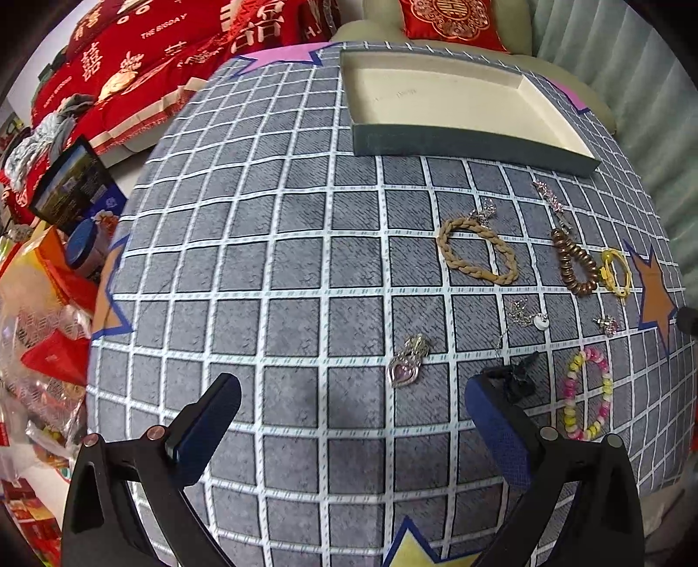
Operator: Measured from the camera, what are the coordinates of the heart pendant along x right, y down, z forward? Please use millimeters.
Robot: 31, 41, 149
